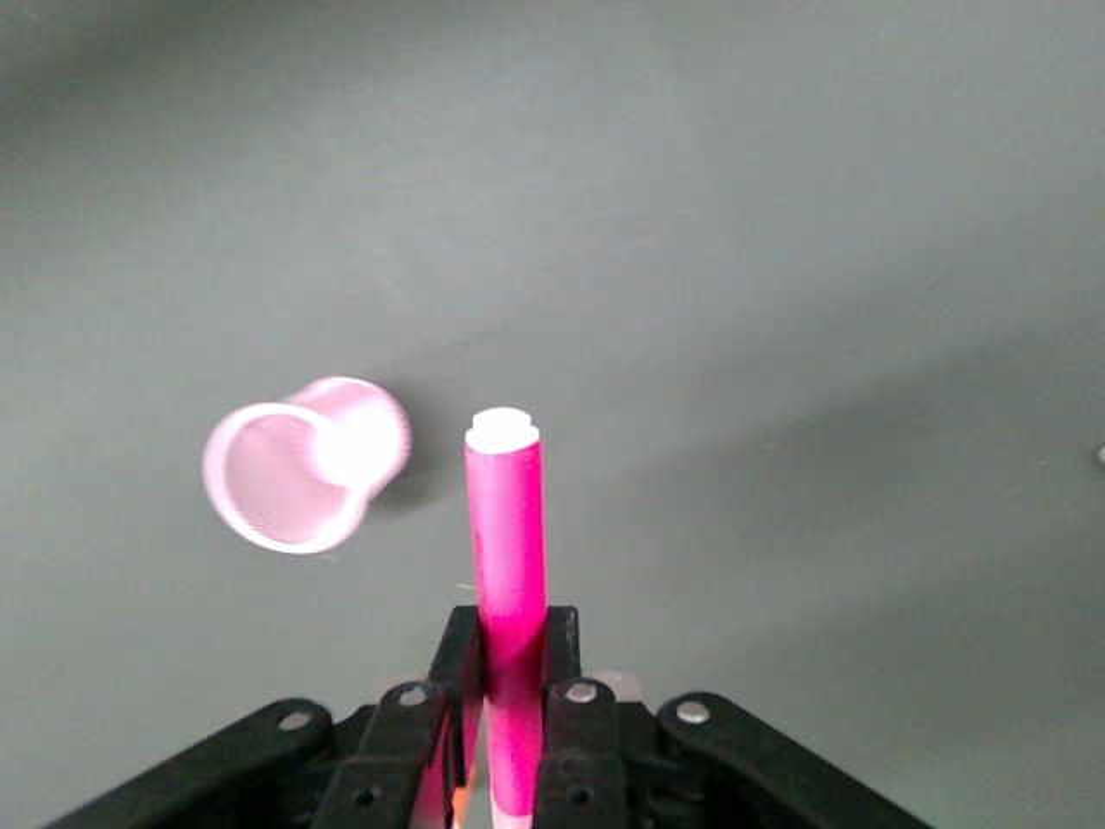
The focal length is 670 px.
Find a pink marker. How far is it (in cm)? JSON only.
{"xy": [505, 527], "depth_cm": 12.6}
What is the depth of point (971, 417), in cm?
42.8
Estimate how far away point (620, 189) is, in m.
0.41
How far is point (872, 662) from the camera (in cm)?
47.6
